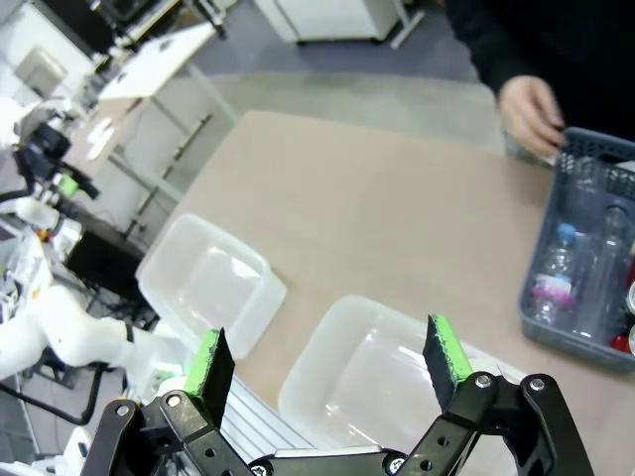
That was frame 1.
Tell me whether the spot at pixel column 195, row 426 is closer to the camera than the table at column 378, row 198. Yep.
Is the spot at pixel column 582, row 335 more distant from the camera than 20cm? Yep.
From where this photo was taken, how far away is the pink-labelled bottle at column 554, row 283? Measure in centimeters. 45.1cm.
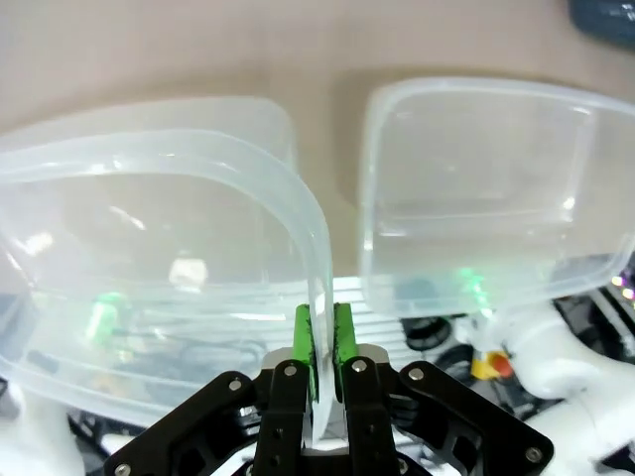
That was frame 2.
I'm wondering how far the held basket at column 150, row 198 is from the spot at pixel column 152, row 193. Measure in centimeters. 0.6cm.
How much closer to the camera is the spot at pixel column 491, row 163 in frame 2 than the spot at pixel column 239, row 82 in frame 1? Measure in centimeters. 276.5cm.
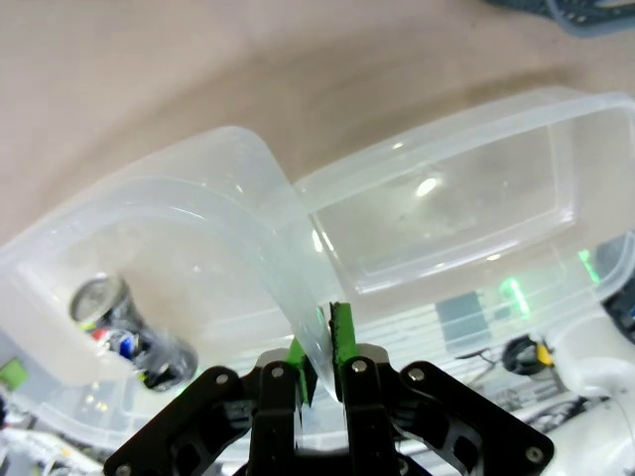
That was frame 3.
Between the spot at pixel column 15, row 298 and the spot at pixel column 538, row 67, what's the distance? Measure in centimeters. 78.6cm.
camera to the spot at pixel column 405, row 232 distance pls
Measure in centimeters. 36.2cm.
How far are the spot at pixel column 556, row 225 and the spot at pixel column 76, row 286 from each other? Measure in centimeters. 61.8cm.
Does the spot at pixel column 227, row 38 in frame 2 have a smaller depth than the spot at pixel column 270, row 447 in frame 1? Yep.
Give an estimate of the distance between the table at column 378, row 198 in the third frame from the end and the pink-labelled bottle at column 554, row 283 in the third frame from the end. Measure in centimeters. 36.1cm.
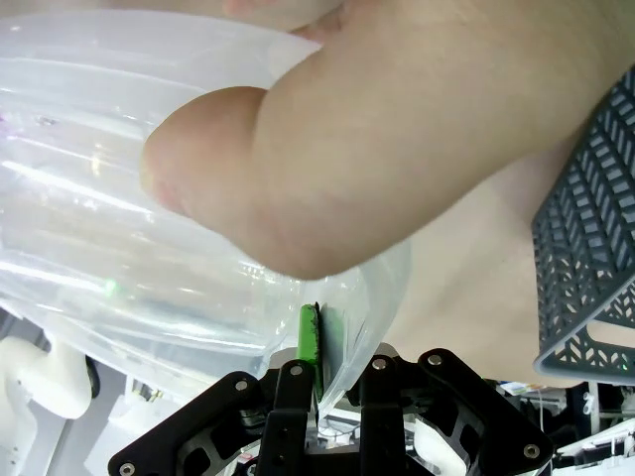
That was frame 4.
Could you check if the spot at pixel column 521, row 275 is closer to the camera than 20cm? Nope.
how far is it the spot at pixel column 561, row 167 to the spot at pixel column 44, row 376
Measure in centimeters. 85.5cm.
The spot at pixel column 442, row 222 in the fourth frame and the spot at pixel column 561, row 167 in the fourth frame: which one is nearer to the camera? The spot at pixel column 561, row 167 in the fourth frame.
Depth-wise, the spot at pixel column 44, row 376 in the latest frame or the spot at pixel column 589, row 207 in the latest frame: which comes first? The spot at pixel column 589, row 207 in the latest frame.
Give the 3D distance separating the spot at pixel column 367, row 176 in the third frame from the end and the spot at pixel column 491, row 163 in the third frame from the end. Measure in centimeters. 13.8cm.
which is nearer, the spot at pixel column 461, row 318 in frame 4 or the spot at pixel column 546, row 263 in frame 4 The spot at pixel column 546, row 263 in frame 4.
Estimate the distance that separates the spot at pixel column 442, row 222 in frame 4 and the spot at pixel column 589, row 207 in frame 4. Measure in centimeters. 13.1cm.
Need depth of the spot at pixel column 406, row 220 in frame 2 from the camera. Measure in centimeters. 38.1cm.
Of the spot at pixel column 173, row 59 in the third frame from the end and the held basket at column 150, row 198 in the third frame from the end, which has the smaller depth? The spot at pixel column 173, row 59 in the third frame from the end.
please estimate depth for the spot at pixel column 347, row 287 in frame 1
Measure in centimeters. 62.9cm.
